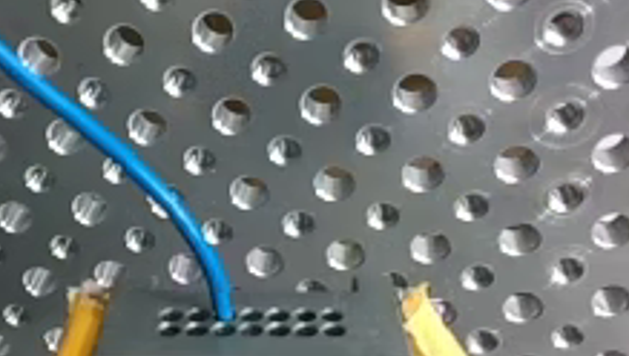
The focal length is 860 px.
What's the length of the vector from the spot at (96,320) to the connector seen at (254,337) (cm)?

2.5

Along the viewing direction, how far away is the connector seen at (254,337) (cm)?

11.5

How far from the camera would you say the spot at (124,345) is (cm)?

11.2

Which has more distance from the camera: the spot at (208,354) or the spot at (515,18)?

spot at (515,18)

Estimate the camera's range to the spot at (96,320). (in cm)

12.3

Which sits in front relative to the camera, the spot at (153,325) or the spot at (41,127)?

spot at (153,325)

What depth does the camera see the spot at (409,193) at (cm)?

20.1

